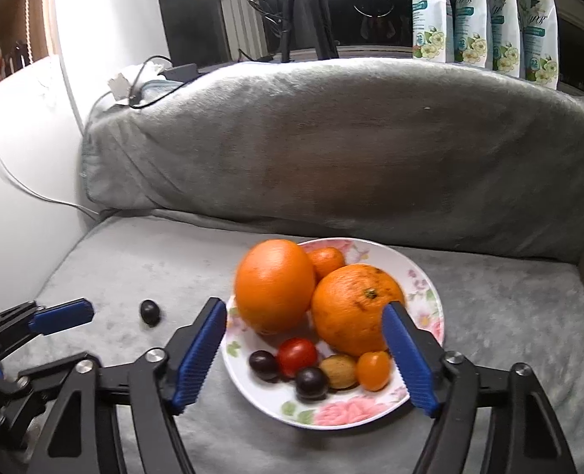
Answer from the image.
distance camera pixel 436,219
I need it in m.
Its depth is about 0.248m.
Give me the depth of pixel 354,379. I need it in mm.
Depth: 165mm.
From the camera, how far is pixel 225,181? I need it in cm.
Somewhere near 30.6cm.
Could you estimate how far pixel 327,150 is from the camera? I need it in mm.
Roughly 237mm.
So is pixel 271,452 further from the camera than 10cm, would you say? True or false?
True.
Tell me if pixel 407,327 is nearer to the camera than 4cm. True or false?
False.
